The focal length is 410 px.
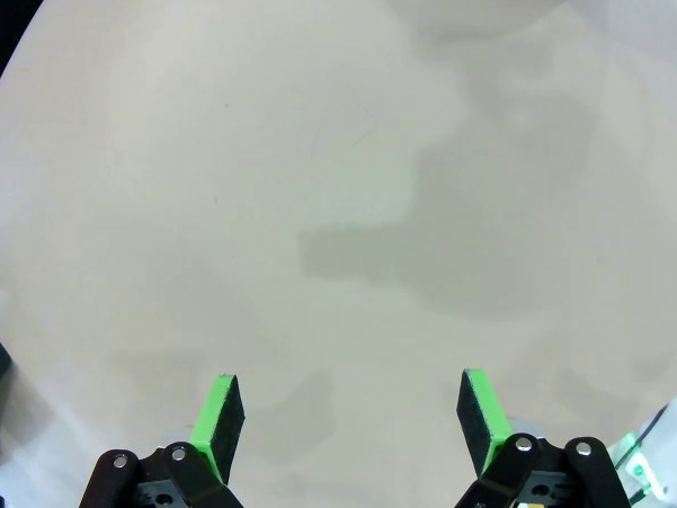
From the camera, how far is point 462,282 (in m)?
0.240

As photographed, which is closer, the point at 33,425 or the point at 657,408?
the point at 657,408

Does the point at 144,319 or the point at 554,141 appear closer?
the point at 554,141

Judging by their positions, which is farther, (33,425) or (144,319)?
(33,425)

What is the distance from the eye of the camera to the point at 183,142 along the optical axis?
24.9cm

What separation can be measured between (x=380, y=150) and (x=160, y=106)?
14.9 cm

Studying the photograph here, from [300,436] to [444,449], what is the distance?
0.111 m

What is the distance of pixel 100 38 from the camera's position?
24.0 cm

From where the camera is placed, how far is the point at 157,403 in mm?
316

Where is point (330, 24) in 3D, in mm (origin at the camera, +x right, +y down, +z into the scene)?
(-5, -134, 214)

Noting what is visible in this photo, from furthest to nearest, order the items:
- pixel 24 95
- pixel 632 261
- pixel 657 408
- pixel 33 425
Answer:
1. pixel 33 425
2. pixel 24 95
3. pixel 657 408
4. pixel 632 261

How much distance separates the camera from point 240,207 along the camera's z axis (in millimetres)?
254

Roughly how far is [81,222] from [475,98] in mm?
296

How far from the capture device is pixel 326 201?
243 millimetres

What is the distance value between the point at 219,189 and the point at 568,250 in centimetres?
22.1

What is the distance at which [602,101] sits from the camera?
19.5 cm

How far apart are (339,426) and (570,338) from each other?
17.5 centimetres

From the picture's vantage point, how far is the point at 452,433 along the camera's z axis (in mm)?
270

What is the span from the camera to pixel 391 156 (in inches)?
9.00

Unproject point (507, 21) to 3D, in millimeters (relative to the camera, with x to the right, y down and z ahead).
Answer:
(96, -133, 195)

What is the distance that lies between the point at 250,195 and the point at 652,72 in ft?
0.880

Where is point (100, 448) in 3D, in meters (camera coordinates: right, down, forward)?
(-0.260, 0.210, 0.358)

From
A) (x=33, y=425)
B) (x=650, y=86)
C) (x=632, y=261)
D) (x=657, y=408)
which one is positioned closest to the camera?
(x=650, y=86)
